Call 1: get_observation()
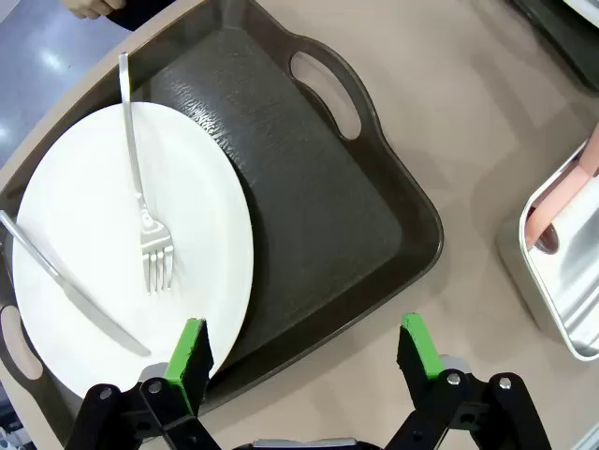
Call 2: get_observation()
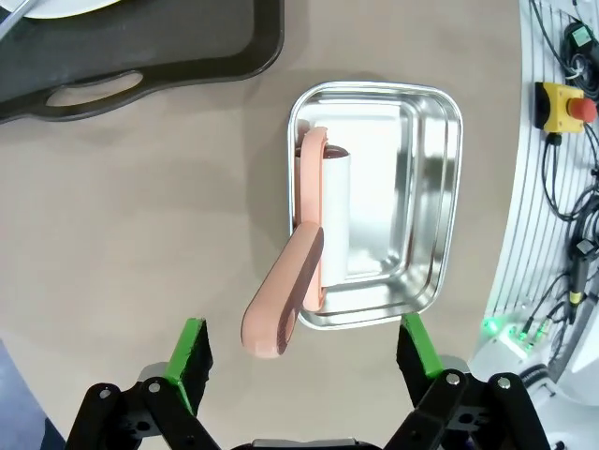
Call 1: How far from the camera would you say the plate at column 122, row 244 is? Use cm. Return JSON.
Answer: {"value_cm": 25.6}
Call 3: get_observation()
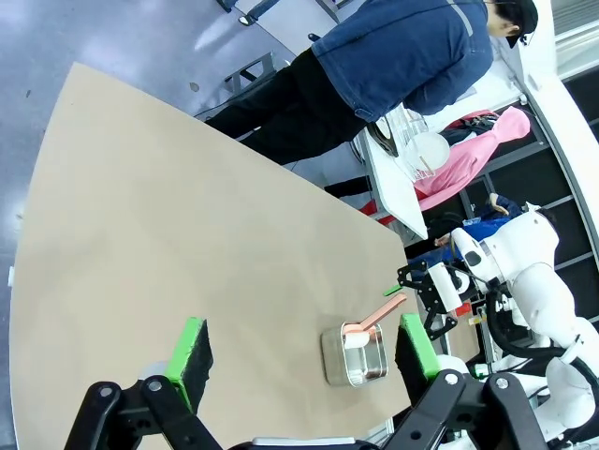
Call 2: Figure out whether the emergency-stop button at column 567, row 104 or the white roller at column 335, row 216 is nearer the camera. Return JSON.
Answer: {"value": "white roller"}
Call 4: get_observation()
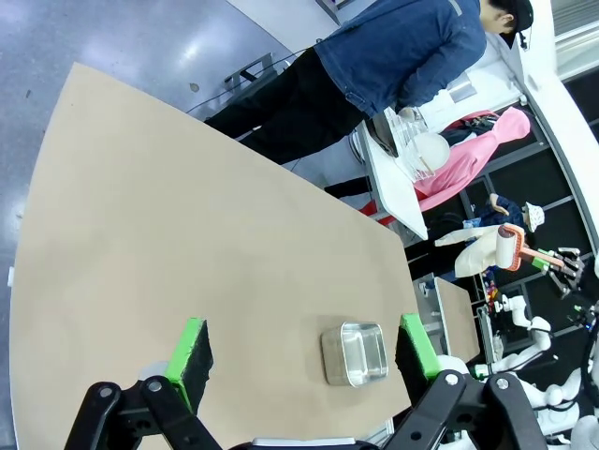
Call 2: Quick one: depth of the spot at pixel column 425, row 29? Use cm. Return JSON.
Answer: {"value_cm": 24.0}
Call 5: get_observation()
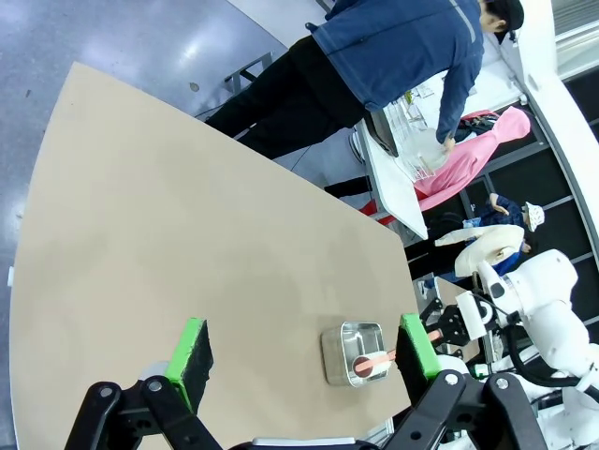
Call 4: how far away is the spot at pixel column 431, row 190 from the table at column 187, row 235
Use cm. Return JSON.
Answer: {"value_cm": 196.6}
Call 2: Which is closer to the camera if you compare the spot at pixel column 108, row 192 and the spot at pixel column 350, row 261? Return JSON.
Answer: {"value": "spot at pixel column 108, row 192"}
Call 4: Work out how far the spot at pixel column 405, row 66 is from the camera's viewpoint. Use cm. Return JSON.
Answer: {"value_cm": 93.5}
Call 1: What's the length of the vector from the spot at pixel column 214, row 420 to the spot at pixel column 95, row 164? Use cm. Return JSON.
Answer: {"value_cm": 24.1}
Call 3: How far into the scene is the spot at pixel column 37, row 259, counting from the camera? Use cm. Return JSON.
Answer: {"value_cm": 28.1}
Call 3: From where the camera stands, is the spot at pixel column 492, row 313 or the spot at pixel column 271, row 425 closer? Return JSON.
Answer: {"value": "spot at pixel column 271, row 425"}
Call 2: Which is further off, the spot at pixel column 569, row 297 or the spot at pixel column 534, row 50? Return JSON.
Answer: {"value": "spot at pixel column 569, row 297"}
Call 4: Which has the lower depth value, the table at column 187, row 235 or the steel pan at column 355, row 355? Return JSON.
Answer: {"value": "table"}
